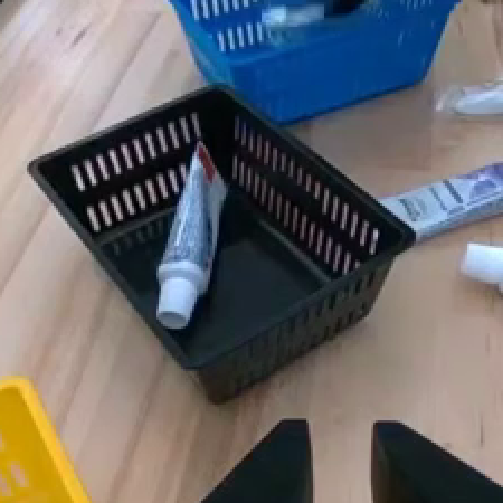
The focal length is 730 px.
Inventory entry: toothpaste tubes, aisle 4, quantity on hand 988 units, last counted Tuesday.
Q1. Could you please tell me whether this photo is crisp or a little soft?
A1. The photo is a little soft, with fine details such as the small print on the tubes hard to read.

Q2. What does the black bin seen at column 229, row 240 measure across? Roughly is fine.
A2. Approximately 11 centimetres.

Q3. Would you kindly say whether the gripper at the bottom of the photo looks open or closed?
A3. The gripper looks open, with a clear gap between its two dark fingers.

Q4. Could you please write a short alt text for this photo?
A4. A tube with a white cap lies in a black slotted basket on a wooden surface, with parts of a blue and a yellow container nearby.

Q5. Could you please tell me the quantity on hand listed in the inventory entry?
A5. The quantity on hand is 988 units.

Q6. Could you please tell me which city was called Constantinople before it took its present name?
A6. Istanbul, in Turkey, was formerly called Constantinople.

